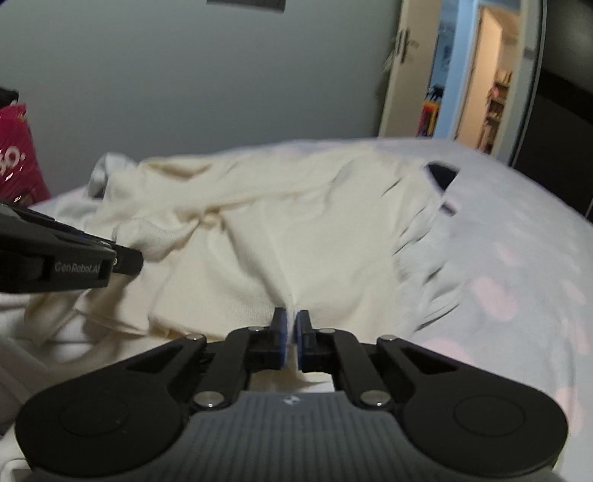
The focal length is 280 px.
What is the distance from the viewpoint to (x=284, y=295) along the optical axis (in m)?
0.17

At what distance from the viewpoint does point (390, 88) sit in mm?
1541

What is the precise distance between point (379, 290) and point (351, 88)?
6.050ft

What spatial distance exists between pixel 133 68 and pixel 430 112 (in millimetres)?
3249

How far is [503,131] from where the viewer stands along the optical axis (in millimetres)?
1567

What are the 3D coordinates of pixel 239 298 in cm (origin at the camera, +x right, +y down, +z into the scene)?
(-3.6, 3.6, 17.3)

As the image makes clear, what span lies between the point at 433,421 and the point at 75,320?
0.24 meters

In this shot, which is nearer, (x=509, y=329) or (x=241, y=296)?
(x=241, y=296)

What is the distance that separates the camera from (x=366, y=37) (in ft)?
4.92

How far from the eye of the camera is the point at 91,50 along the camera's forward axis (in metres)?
0.74

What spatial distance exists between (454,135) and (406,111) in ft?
4.73

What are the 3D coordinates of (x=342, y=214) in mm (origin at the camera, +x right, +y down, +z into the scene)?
(42, -25, 256)

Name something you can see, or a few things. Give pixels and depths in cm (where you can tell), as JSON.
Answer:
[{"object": "pink bag", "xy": [14, 157]}, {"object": "open doorway", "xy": [487, 89], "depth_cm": 242.9}, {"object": "bed sheet", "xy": [525, 278], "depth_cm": 32.2}, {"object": "cream garment", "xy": [298, 221], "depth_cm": 24.7}]

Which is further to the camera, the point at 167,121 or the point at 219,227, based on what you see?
the point at 167,121

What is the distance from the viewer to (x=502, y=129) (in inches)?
61.80

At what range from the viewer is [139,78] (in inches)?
37.73

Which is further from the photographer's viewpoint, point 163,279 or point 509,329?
point 509,329

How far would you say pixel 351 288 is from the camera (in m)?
0.20
